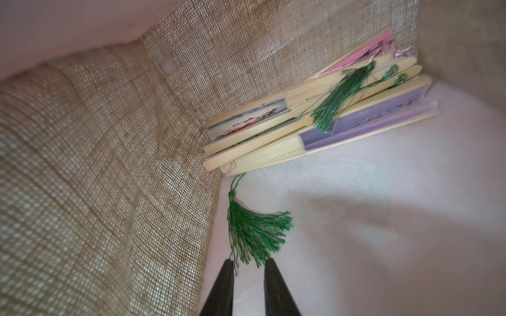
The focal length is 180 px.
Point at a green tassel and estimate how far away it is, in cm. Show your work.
Pixel: (348, 86)
Opposite edges: (315, 127), (360, 67)
Size in pixels = √((360 − 315)² + (127 − 67)²) = 75 px
Actual size ≈ 6.9 cm
Depth = focal length × actual size ÷ size in pixels = 180 × 6.9 ÷ 75 = 16.6 cm
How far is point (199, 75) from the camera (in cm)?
22.1
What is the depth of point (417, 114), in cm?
15.5
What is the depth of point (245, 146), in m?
0.196
